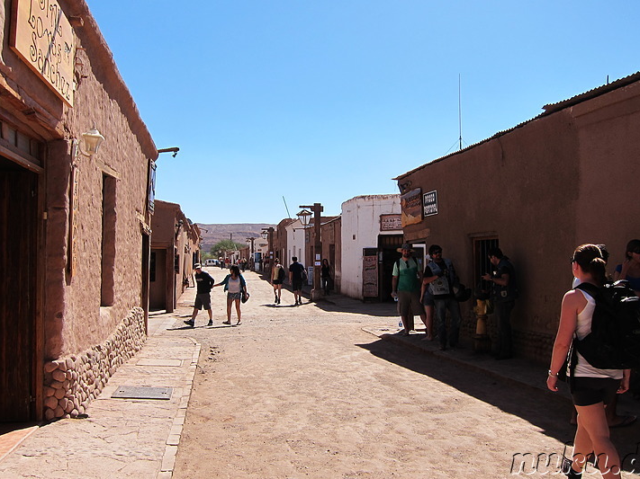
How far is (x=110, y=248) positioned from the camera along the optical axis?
303 inches

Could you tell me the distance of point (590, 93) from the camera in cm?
720

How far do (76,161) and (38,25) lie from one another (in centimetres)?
151

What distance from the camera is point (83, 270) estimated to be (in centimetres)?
613

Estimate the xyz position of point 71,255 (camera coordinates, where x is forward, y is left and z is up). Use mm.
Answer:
(5535, 2397, -157)

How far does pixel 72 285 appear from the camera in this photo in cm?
571

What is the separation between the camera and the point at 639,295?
5811 mm

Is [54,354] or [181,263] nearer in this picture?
[54,354]

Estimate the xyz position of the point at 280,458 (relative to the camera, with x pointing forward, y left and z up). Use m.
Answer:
(4.73, 0.33, -1.80)

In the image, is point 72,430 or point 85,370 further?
point 85,370

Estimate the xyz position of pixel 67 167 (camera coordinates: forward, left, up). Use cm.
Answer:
(546, 240, 68)

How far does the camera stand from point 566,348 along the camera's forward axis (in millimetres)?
3726

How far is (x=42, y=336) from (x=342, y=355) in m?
5.48

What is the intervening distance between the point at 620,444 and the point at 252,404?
3704 millimetres

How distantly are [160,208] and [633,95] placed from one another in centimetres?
1400

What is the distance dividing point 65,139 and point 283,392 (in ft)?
12.6

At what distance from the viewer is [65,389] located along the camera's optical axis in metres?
5.43

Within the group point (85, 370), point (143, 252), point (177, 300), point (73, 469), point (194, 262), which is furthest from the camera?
point (194, 262)

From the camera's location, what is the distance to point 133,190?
9418 mm

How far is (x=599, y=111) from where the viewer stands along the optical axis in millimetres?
7088

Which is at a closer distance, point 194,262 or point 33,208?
point 33,208

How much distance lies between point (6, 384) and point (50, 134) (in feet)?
7.61

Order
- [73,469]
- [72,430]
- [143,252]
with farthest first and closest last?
[143,252]
[72,430]
[73,469]
